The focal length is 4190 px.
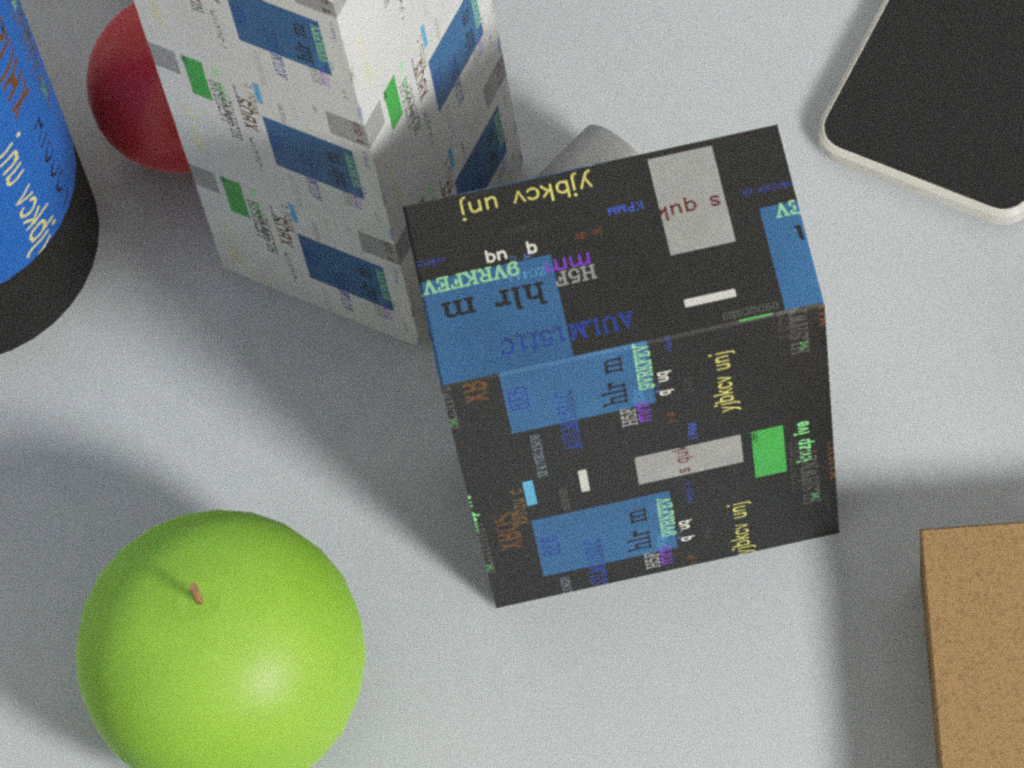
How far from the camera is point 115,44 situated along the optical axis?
1.298 m

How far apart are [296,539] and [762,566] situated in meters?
0.146

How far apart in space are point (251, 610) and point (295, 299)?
0.517ft

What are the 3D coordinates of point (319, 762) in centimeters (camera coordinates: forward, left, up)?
(124.1, 5.7, -11.2)

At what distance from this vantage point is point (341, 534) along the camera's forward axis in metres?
1.274

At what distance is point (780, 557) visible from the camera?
1257 mm

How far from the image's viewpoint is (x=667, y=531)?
4.044 feet

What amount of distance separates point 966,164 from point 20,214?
0.292m

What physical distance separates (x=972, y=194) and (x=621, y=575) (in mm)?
165

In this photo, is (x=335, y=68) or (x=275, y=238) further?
(x=275, y=238)

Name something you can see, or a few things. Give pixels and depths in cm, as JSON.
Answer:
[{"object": "box", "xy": [632, 364], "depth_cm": 113.3}]

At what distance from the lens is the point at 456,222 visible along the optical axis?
3.760ft

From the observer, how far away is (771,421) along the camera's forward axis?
46.50 inches

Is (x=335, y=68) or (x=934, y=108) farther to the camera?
(x=934, y=108)

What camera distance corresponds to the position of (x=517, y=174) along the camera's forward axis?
132.4 centimetres

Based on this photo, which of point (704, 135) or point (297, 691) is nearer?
point (297, 691)

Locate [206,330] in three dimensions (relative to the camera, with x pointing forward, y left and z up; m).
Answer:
(1.310, 0.095, 0.017)

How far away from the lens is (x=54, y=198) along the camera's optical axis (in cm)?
127.4
